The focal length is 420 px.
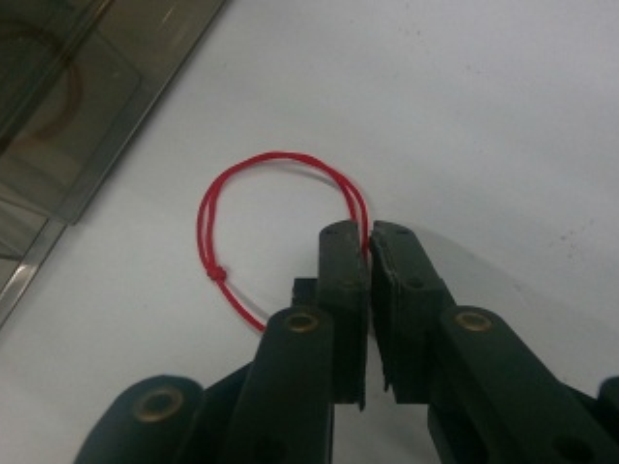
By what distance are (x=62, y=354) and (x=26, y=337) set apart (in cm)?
1.3

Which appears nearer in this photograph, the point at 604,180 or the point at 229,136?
the point at 604,180

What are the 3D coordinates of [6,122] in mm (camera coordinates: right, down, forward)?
(-67, -24, 95)

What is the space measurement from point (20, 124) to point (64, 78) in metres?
0.015

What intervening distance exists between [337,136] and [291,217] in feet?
0.089

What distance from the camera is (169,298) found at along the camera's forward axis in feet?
0.386

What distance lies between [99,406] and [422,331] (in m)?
0.093

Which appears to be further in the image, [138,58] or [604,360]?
[138,58]

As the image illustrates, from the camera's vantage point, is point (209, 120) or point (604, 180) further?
point (209, 120)

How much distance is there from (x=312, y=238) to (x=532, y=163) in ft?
0.205

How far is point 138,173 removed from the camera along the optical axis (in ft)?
0.422

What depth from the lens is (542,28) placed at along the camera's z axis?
11.8cm

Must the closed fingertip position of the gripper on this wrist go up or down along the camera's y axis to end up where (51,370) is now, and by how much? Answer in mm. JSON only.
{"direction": "down", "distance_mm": 32}

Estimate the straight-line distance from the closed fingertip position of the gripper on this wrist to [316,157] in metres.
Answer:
0.031

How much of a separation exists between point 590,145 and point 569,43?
1.26 inches

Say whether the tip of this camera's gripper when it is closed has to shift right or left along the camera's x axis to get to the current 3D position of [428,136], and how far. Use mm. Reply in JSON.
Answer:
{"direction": "right", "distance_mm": 20}

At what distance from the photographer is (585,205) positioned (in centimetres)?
10.5

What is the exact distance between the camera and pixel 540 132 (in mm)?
111

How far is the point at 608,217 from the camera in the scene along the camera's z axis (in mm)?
103

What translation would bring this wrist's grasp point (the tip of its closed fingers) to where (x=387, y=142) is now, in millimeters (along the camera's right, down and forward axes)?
(9, -32, 6)

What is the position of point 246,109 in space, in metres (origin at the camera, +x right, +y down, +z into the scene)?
(-0.019, -0.037, 0.128)

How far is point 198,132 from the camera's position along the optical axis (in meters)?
0.129

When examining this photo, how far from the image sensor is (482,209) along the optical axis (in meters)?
0.109

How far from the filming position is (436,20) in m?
0.125

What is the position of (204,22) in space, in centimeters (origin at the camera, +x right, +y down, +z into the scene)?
(-3.3, -6.5, 13.2)
